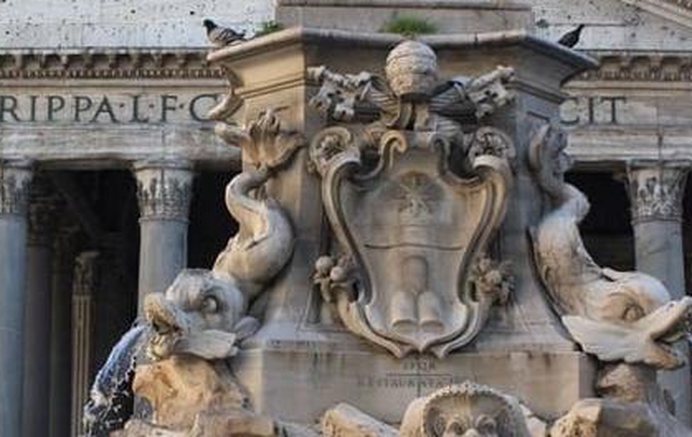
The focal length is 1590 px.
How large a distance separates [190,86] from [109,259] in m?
8.41

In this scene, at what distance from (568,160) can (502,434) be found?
5.45ft

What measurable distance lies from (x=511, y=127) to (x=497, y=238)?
465 millimetres

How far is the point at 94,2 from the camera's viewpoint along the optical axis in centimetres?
2819

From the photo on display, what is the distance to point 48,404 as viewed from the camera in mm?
30568

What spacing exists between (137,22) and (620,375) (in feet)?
75.2

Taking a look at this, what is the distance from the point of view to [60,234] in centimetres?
3226

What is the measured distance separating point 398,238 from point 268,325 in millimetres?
631

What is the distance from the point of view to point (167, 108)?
90.4 ft

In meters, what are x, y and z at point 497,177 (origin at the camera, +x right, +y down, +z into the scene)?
(0.59, -0.16, 6.21)

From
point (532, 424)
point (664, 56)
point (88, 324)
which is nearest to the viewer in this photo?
point (532, 424)

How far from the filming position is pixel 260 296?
6237 millimetres

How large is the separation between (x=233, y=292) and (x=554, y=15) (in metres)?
23.1

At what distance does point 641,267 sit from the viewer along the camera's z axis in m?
27.6

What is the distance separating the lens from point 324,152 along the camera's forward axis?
20.6ft

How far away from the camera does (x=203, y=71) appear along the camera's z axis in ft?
90.6

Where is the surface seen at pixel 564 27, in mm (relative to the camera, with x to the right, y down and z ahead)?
(3826, -3368, 28239)

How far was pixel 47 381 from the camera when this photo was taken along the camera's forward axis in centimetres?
3008

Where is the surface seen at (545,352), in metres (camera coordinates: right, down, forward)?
(0.76, 0.51, 6.06)

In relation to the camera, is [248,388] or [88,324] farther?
[88,324]

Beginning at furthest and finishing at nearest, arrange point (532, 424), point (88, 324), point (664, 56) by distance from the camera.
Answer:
point (88, 324) > point (664, 56) > point (532, 424)

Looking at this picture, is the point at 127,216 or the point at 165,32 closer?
the point at 165,32

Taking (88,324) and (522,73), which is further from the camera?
(88,324)
